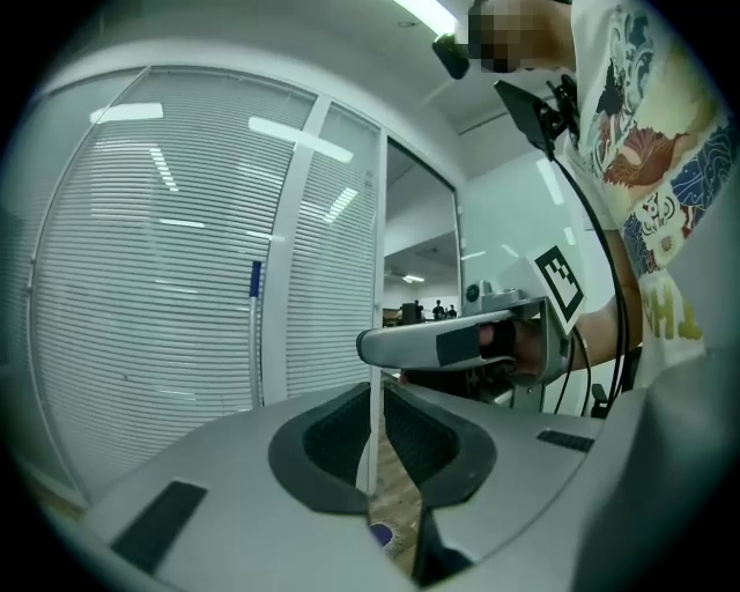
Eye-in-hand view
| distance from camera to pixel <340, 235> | 31.0 inches |
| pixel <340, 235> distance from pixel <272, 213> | 12.4 inches |
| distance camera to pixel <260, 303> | 22.8 inches |
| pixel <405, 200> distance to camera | 114.9 inches |
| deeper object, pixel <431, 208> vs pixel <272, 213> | pixel <431, 208> |
